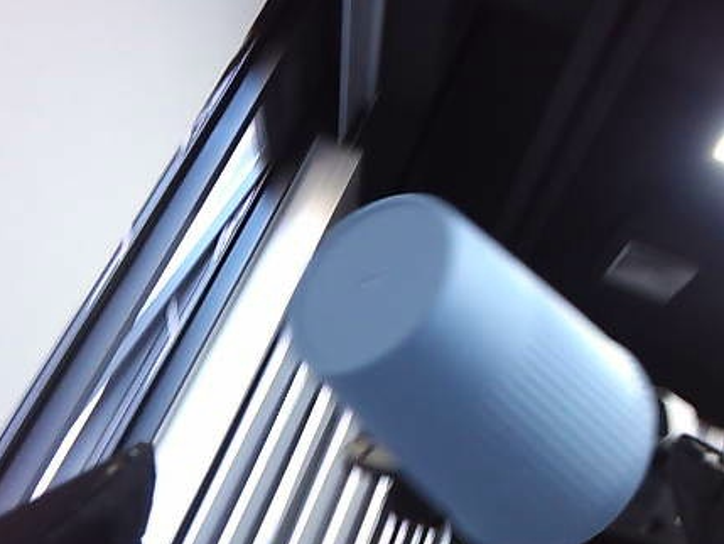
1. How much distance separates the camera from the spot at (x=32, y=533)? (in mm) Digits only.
98
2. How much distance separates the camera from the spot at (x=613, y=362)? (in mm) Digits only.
212
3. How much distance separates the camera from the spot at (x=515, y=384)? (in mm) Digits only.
190
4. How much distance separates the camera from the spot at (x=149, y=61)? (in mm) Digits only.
1269
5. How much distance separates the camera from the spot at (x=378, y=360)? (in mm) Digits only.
188
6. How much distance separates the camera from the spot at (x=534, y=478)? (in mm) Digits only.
197
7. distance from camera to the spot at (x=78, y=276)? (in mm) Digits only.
1336
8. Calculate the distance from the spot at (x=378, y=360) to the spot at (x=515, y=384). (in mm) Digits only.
35
